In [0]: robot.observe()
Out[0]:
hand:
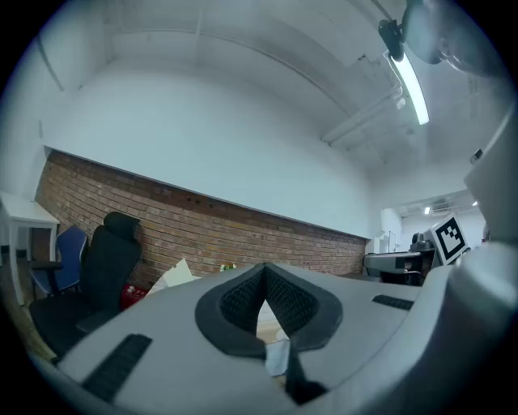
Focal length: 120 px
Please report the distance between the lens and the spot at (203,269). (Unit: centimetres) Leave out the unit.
90.1

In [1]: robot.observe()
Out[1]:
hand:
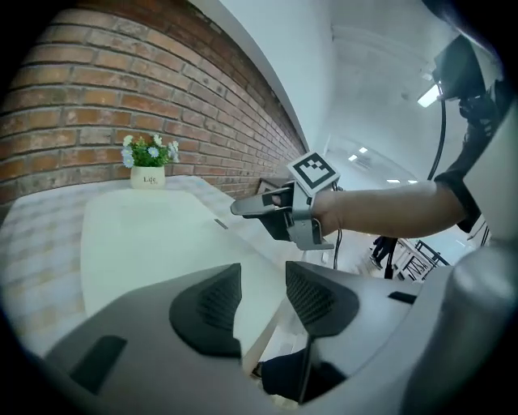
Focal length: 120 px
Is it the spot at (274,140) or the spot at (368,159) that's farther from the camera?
spot at (368,159)

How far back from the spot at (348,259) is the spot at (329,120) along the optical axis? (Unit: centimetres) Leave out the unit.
42.6

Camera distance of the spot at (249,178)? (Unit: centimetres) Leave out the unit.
108.0

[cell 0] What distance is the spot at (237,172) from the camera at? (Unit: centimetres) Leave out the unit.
102.3

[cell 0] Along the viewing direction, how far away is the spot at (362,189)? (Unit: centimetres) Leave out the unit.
211.7

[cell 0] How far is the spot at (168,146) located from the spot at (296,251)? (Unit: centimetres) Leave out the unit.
162.1

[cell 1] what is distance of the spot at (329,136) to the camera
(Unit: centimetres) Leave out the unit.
241.5

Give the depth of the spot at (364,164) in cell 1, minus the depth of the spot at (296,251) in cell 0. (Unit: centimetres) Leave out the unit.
278.9

